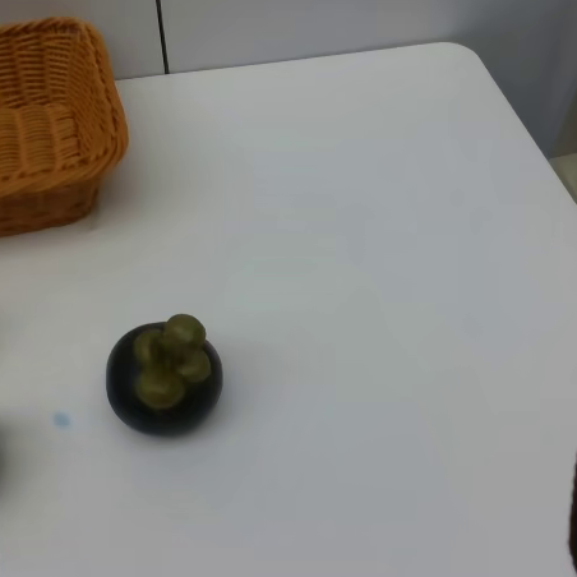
- Tell me whether the mangosteen at [166, 375] is left or right of the end effector.
- It's left for the mangosteen at [166, 375].
- Along the approach direction, how far must the gripper still advance to reach the mangosteen at [166, 375]?
- Something like 250 millimetres.
